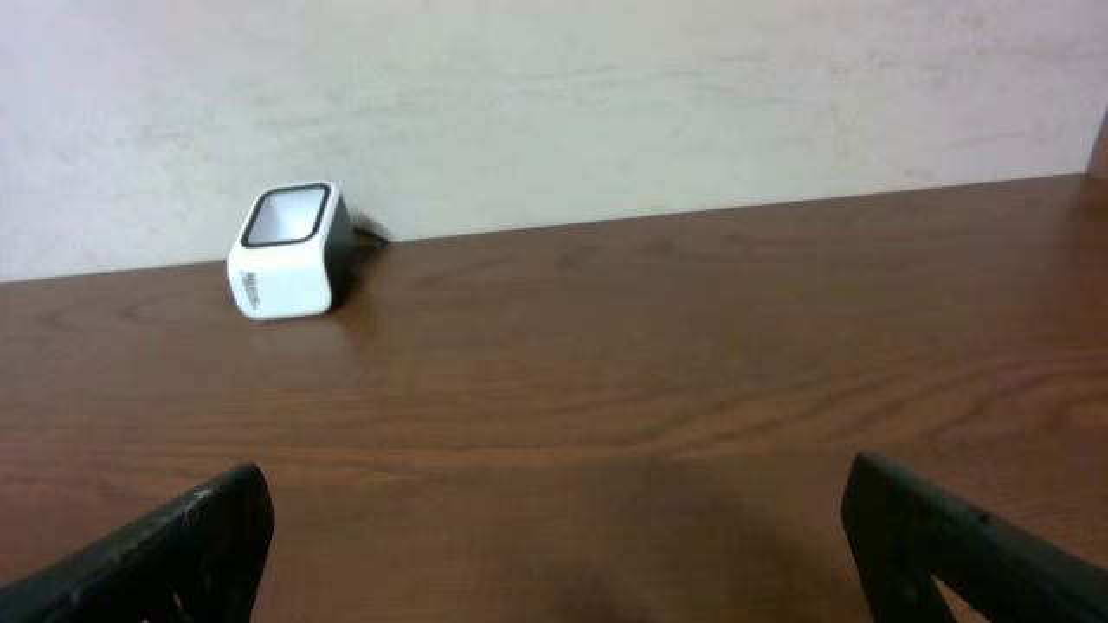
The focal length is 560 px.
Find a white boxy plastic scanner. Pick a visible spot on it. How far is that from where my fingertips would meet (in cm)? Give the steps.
Where the fingertips would meet: pixel (547, 515), depth ~ 9.5 cm
White boxy plastic scanner: pixel (289, 256), depth ~ 46.8 cm
Ahead = object depth - fingertip depth = 46.8 - 9.5 = 37.3 cm
Right of the fingertips ~ -21.6 cm
Down from the fingertips ~ -7.8 cm
Straight-line distance = sqrt(ahead**2 + right**2 + down**2) = sqrt(37.3**2 + (-21.6)**2 + (-7.8)**2) = 43.8 cm
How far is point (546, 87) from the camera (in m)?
0.53
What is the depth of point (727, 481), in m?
0.29
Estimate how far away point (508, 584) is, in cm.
25.6
